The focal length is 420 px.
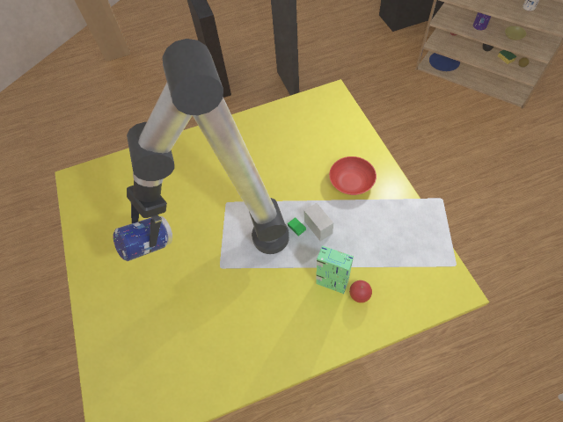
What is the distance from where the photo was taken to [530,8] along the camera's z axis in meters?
2.286

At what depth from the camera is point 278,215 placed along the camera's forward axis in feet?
3.779

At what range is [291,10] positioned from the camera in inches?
86.68

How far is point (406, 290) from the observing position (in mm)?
1175

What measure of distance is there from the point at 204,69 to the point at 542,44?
249.4 centimetres

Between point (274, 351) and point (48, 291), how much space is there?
1628 millimetres

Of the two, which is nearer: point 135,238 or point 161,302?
point 135,238

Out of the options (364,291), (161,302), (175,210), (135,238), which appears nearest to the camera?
(135,238)

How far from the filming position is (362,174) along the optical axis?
137.2cm

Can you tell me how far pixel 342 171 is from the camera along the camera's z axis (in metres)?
1.382

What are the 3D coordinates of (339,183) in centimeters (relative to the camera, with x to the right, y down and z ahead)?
(18.7, -9.0, 136.3)

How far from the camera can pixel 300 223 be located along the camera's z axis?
128.1cm

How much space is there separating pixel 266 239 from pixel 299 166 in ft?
1.133

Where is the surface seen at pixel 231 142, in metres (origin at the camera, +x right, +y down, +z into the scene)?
(-0.098, -0.134, 0.826)

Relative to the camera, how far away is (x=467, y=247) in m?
2.184

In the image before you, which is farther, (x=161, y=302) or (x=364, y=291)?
(x=161, y=302)

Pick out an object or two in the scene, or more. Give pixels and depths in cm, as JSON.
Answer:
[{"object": "box", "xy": [333, 269], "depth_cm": 106.1}, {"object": "bowl", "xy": [353, 175], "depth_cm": 137.7}, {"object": "jar", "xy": [139, 239], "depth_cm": 100.5}, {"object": "block", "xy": [296, 226], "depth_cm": 127.7}]

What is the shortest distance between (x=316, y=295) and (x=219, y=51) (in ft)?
6.128
